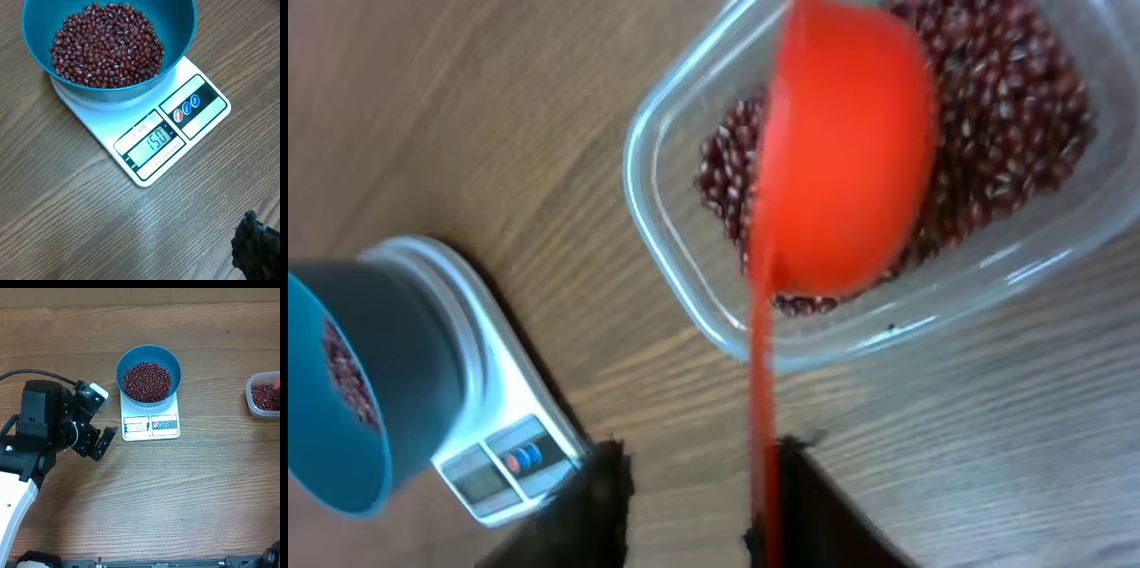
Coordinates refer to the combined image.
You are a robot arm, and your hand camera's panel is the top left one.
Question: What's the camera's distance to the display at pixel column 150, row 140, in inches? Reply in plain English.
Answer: The display at pixel column 150, row 140 is at a depth of 11.5 inches.

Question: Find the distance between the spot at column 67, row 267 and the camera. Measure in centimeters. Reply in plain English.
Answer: In this image, the depth of the spot at column 67, row 267 is roughly 26.4 centimeters.

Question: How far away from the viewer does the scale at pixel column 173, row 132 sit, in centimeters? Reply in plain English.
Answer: The camera sees the scale at pixel column 173, row 132 at a depth of 29.9 centimeters.

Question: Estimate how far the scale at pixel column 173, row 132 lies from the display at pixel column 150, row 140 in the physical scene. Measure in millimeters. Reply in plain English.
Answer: Measured in 3D, the distance from the display at pixel column 150, row 140 to the scale at pixel column 173, row 132 is 29 millimeters.

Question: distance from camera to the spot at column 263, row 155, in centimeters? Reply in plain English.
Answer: The distance between the lens and the spot at column 263, row 155 is 31.6 centimeters.

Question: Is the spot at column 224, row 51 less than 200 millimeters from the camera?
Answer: no

